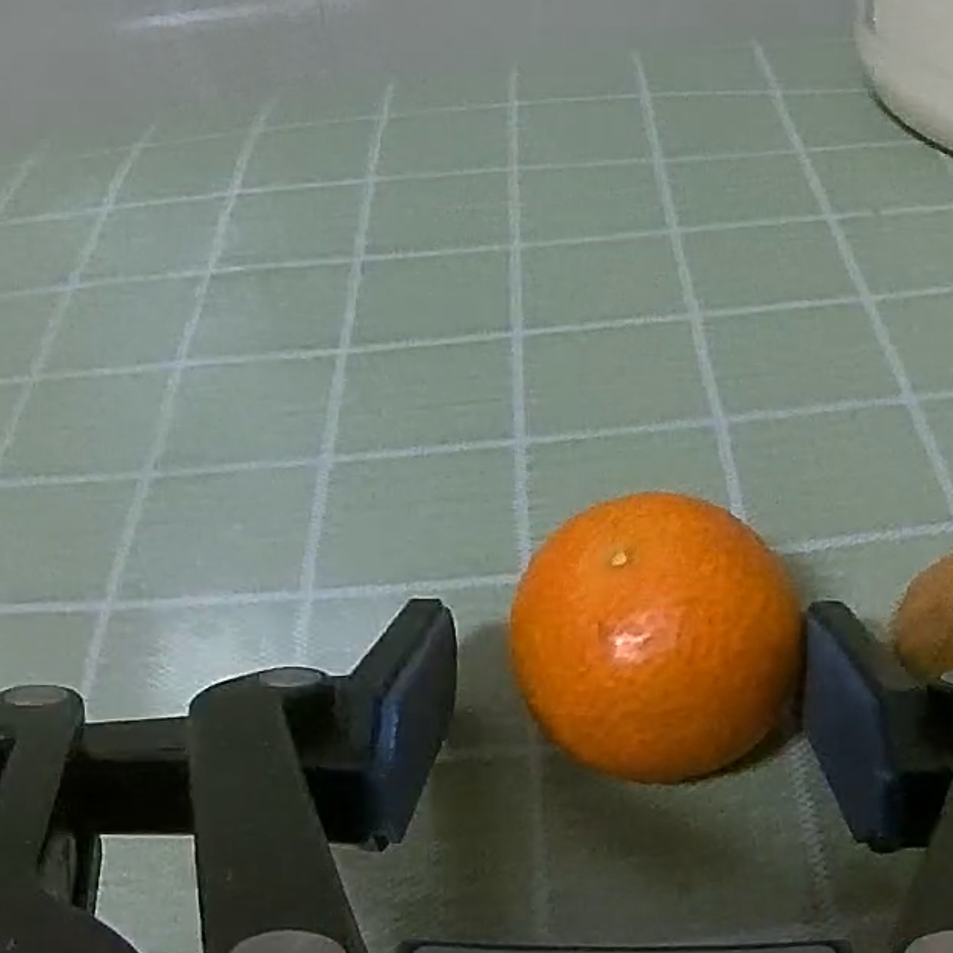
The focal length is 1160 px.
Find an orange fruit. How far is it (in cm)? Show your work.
Position in the image: (656, 618)
Edges: (655, 493), (655, 781)
Apparent size = 781 − 493 = 288 px
Actual size ≈ 3.8 cm
Distance from the camera = focal length × actual size / apparent size = 1160 × 3.8 / 288 = 15.3 cm
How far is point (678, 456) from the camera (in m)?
0.211
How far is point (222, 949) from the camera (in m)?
0.061
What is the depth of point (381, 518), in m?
0.202
